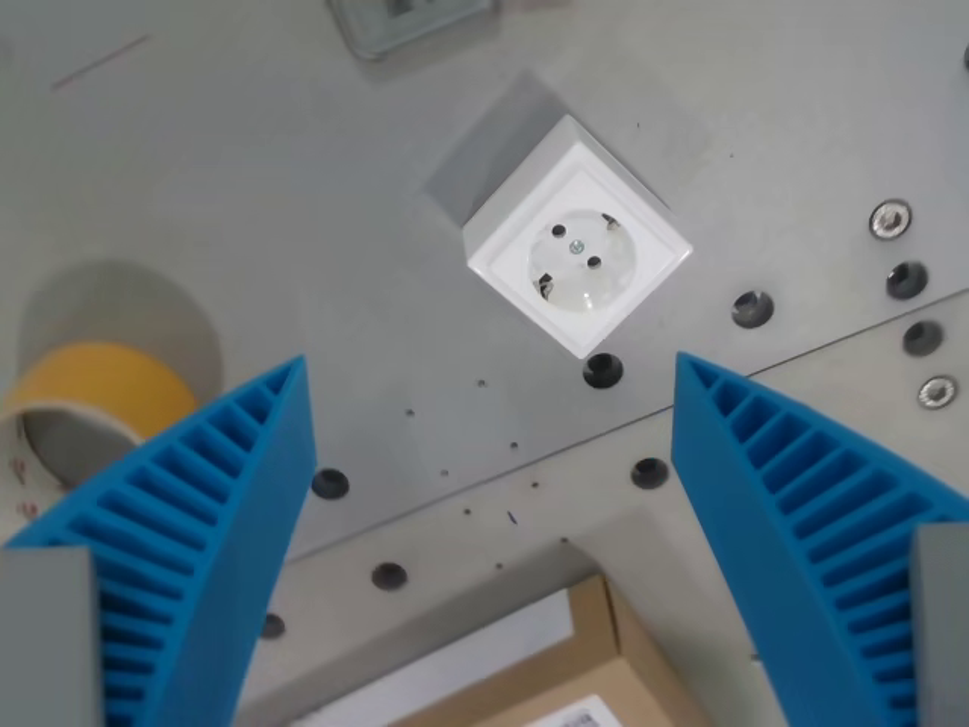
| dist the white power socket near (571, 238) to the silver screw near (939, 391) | 0.201 metres |
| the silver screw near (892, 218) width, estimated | 0.017 metres |
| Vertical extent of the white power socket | 0.052 metres |
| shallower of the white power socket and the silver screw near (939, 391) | the white power socket |
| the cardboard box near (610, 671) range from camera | 0.408 metres |
